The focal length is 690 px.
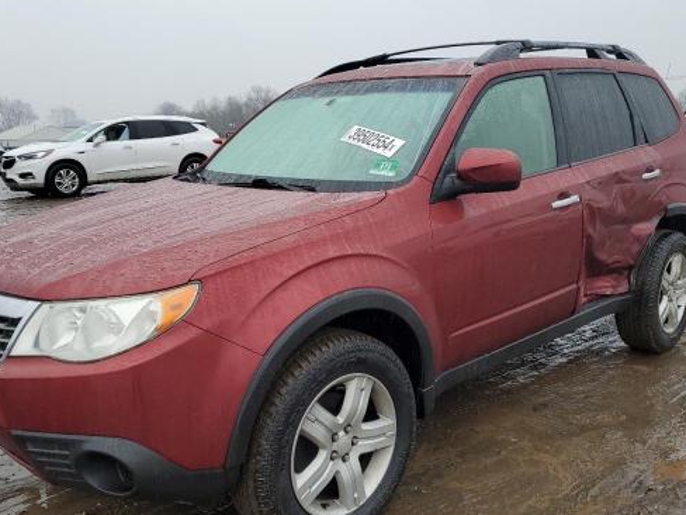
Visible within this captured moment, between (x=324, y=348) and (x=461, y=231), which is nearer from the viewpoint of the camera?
(x=324, y=348)

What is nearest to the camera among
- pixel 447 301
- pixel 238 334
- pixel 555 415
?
pixel 238 334

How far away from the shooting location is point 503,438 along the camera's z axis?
325 cm

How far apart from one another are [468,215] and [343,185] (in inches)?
20.6

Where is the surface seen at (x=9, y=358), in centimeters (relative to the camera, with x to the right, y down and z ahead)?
(-101, 30, 207)

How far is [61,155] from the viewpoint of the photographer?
14.0 meters

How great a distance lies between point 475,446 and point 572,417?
1.97 feet

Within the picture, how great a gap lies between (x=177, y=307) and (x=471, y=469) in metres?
1.59

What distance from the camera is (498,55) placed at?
10.8 ft

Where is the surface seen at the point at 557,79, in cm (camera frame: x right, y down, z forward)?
(109, -90, 353)

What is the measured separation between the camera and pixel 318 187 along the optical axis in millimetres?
2862

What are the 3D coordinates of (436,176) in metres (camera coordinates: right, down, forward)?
(0.37, -0.32, 2.78)

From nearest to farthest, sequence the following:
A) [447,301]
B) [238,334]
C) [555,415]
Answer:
1. [238,334]
2. [447,301]
3. [555,415]

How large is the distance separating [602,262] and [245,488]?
2.28m

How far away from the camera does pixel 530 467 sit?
2.97m

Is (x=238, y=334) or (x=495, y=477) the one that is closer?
(x=238, y=334)

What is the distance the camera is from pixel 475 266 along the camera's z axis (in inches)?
113

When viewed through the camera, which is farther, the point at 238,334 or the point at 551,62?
the point at 551,62

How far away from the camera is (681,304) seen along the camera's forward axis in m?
4.28

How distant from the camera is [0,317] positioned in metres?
2.16

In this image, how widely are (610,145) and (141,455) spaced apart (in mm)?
2895

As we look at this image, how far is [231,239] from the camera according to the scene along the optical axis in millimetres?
2277

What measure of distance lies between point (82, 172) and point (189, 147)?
2276mm
